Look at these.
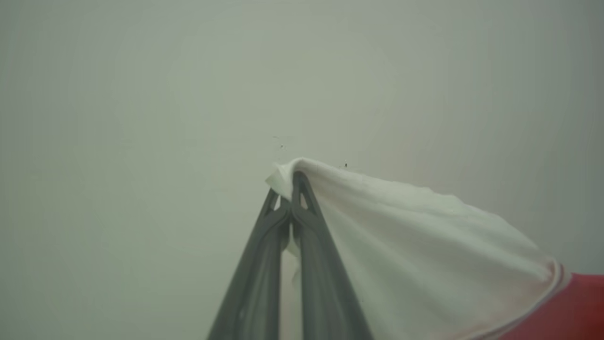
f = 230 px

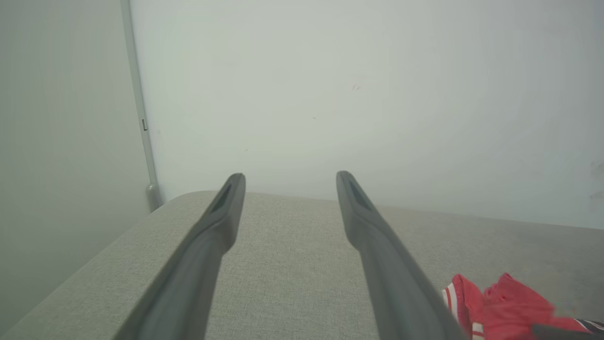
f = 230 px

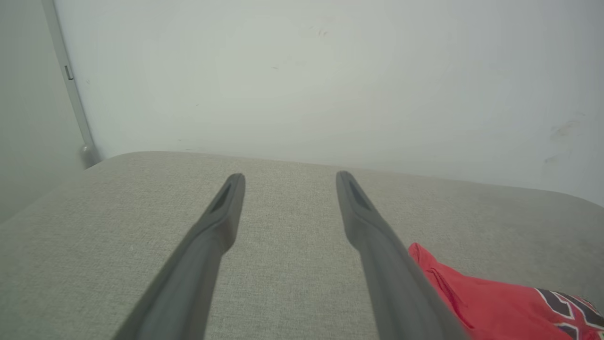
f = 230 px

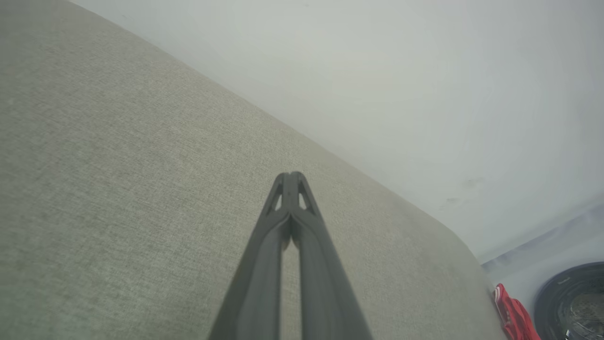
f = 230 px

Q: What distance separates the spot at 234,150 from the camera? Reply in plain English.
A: It's 28.4 cm away.
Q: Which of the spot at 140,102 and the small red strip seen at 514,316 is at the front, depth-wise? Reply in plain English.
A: The spot at 140,102 is closer to the camera.
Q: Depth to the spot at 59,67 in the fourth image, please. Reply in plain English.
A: 22.0 cm, roughly.
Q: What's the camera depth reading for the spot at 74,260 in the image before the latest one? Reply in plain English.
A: Approximately 22.4 cm.
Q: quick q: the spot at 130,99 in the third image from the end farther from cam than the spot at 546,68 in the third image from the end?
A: Yes
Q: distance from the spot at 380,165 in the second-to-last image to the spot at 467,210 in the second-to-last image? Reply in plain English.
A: They're about 32.7 cm apart.
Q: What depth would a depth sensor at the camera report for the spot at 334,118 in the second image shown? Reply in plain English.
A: The depth is 66.7 cm.
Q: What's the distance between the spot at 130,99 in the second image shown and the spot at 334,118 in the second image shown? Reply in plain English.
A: I'd say 61.0 cm.
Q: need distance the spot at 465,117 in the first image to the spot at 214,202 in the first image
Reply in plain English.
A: Roughly 37.2 cm.
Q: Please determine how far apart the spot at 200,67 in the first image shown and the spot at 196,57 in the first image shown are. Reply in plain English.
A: I'd say 1.8 cm.
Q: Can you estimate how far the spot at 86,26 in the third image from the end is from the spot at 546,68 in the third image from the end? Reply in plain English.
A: About 113.4 cm.
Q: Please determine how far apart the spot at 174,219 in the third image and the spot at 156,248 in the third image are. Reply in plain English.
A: About 4.6 cm apart.
